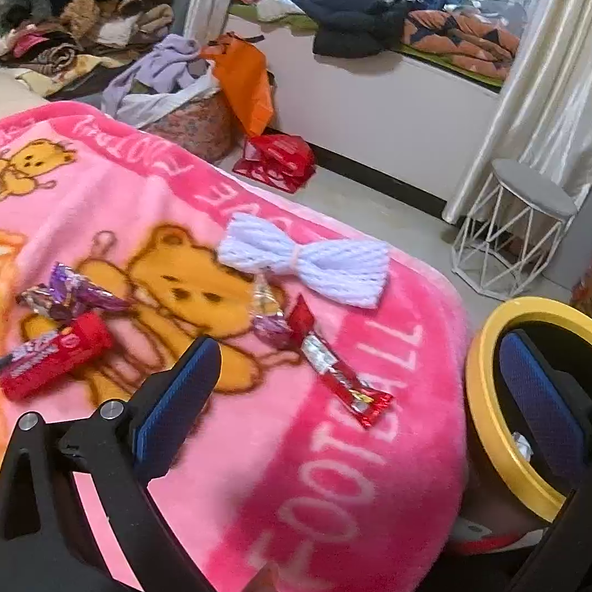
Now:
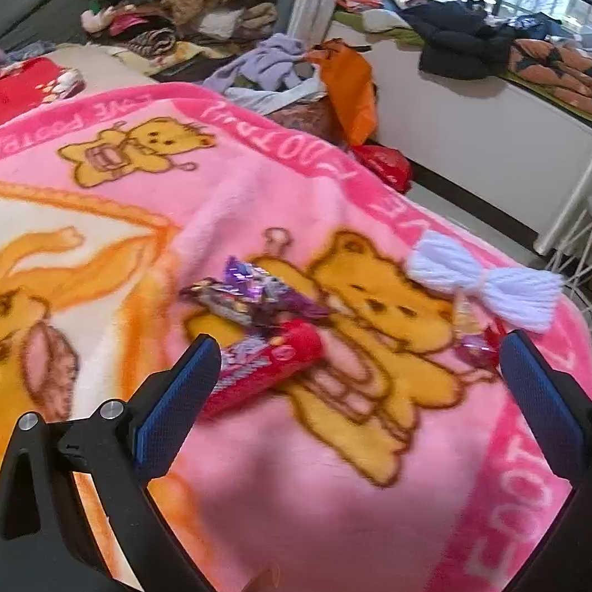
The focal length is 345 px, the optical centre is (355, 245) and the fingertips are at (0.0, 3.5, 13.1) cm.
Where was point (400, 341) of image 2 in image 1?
[200, 327]
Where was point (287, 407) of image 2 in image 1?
[84, 391]
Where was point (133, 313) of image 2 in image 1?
out of view
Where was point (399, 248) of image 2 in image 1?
[216, 234]
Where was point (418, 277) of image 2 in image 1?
[227, 261]
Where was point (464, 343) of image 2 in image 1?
[255, 325]
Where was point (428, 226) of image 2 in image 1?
[253, 209]
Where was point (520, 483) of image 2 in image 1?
[326, 475]
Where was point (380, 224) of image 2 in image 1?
[201, 213]
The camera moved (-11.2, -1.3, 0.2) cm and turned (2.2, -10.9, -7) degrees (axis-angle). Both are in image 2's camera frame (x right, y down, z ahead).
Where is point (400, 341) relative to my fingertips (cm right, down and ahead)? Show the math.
Match in image 1: (200, 327)
Lens distortion: too large to triangulate
Depth ≈ 24.9 cm
Right of the camera ≈ 3.4 cm
Down from the camera ≈ 7.2 cm
From the fingertips = (right, down, depth) - fingertips = (3.4, 7.2, 24.9) - (0.0, 3.5, 13.1) = (3.4, 3.7, 11.8) cm
If I closed now, would that point be between the fingertips? no
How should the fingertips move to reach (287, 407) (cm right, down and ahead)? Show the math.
Match in image 1: (84, 391)
Lens distortion: too large to triangulate
Depth ≈ 17.8 cm
Right of the camera ≈ -3.9 cm
Down from the camera ≈ 9.2 cm
From the fingertips = (right, down, depth) - fingertips = (-3.9, 9.2, 17.8) - (0.0, 3.5, 13.1) = (-3.9, 5.7, 4.7) cm
If I closed now, would that point be between the fingertips? no
